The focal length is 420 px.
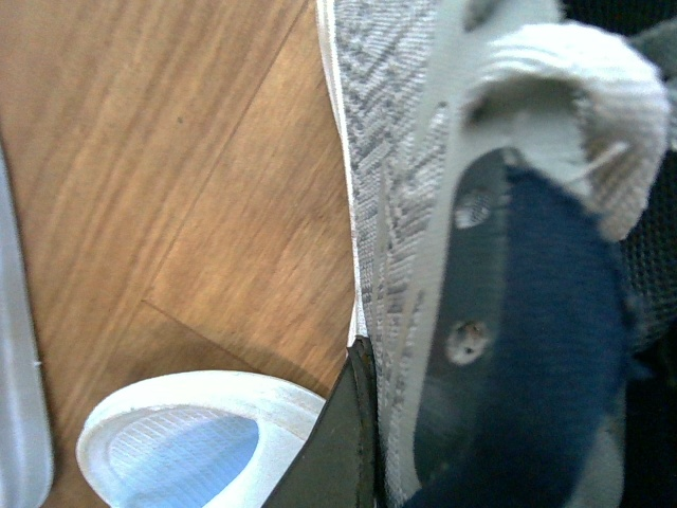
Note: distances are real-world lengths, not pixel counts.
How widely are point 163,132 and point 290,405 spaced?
0.103m

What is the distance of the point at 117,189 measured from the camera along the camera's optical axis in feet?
0.498

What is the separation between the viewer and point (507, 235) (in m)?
0.052

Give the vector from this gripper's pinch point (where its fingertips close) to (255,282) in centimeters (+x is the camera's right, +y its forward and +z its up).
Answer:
(-4.0, 5.4, 1.3)

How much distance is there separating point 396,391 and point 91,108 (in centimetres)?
14.3

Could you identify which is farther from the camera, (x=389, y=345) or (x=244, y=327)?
(x=244, y=327)

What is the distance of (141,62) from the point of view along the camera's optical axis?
14.1 centimetres

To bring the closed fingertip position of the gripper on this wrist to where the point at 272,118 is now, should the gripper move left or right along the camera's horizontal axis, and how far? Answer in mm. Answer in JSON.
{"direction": "left", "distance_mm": 31}

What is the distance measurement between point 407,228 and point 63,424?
7.48 inches

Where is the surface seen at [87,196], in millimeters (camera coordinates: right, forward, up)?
(-92, 153, 23)

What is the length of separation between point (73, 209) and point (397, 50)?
5.42 inches

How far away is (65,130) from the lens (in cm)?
14.8

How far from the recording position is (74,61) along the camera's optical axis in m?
0.142

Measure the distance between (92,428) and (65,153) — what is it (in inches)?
3.94

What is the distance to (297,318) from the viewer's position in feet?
0.517

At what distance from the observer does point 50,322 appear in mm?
168

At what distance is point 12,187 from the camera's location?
0.155m

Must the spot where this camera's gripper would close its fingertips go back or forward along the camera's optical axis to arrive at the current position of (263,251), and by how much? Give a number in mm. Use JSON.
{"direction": "forward", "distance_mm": 51}

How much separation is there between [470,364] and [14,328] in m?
0.179

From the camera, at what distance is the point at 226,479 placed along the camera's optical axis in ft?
0.548

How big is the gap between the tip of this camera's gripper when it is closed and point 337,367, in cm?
6.3

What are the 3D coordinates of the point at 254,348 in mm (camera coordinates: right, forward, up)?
(-33, 162, -34)

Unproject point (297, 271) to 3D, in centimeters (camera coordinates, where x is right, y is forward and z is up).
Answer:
(-1.5, 15.3, -0.4)

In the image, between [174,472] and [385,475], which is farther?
[174,472]
